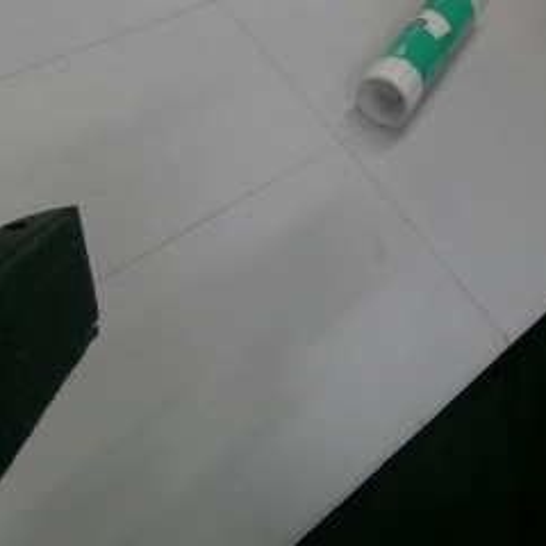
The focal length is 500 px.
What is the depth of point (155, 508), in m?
0.15
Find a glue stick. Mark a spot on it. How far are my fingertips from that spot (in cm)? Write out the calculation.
Where the fingertips would meet: at (320, 251), depth ≈ 10.8 cm
Glue stick: at (412, 53), depth ≈ 20.4 cm
Forward = object depth − fingertip depth = 20.4 − 10.8 = 9.6 cm
Right of the fingertips ≈ 4.3 cm
Down from the fingertips ≈ -8.7 cm
Straight-line distance = √(forward² + right² + down²) = √(9.6² + 4.3² + (-8.7)²) = 13.7 cm
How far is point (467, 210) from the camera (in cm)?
21.1
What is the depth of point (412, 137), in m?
0.22
